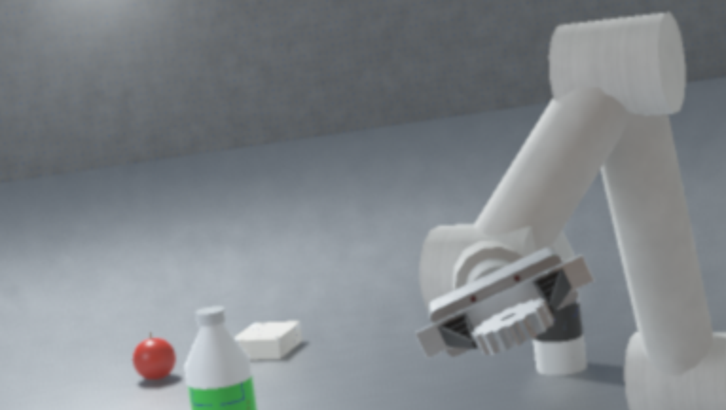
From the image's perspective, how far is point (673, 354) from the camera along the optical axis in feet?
3.886

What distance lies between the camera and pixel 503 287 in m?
0.944

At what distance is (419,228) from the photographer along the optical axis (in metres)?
2.739

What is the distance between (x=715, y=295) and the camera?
1.894 meters

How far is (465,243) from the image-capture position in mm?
1079

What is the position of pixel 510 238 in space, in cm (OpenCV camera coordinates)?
(11.8, 2.6, 106.4)

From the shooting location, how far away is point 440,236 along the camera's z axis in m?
1.098

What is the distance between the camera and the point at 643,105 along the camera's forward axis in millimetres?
1064

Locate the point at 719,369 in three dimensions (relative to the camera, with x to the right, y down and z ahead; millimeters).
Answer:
(311, 143, 1180)

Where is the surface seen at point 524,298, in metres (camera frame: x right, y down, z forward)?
(0.113, 0.066, 0.938)

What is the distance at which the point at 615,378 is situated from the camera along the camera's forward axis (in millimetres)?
1563

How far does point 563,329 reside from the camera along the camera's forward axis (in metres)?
1.595
